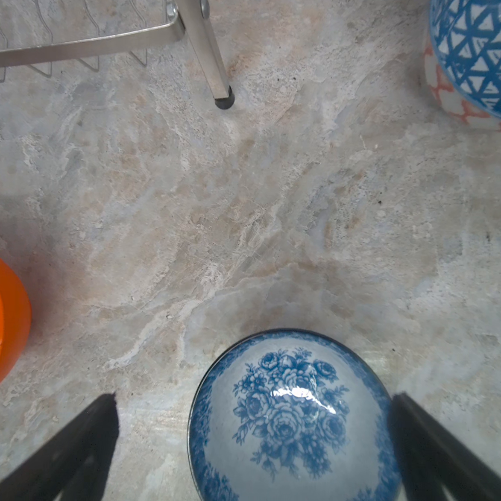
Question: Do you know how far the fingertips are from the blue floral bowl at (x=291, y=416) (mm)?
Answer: 128 millimeters

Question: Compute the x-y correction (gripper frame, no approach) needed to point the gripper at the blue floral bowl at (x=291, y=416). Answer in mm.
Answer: right: 29 millimeters, down: 104 millimeters

